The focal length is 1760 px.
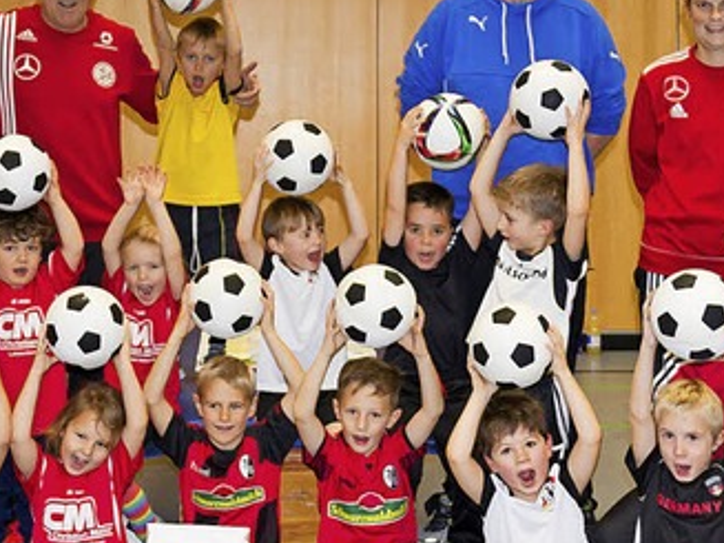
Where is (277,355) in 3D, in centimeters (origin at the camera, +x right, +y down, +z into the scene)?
(-29, 29, 596)

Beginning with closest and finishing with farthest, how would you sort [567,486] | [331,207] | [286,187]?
1. [567,486]
2. [286,187]
3. [331,207]

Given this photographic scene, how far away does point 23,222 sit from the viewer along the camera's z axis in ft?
20.7

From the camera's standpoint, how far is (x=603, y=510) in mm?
7621

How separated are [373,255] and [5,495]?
6.54m

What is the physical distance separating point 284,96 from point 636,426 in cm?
785

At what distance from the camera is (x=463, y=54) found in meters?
6.90

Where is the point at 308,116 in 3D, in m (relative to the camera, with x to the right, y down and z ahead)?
(-0.39, -1.14, 12.96)

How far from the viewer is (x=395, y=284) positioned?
5.86 metres

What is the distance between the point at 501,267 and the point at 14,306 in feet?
5.81

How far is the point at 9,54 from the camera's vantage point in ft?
23.0

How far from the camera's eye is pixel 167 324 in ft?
22.0

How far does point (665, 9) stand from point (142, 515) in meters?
7.87

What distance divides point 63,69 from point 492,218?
1.87 m

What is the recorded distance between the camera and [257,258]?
265 inches

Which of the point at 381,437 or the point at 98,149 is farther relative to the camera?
the point at 98,149

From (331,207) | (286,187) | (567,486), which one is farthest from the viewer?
(331,207)

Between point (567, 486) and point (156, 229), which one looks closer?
point (567, 486)

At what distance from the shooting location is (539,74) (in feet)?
20.7

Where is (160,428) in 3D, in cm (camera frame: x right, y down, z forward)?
(-68, 53, 591)

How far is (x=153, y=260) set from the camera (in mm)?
6591

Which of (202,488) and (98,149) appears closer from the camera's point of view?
(202,488)

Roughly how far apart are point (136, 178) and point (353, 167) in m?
6.68
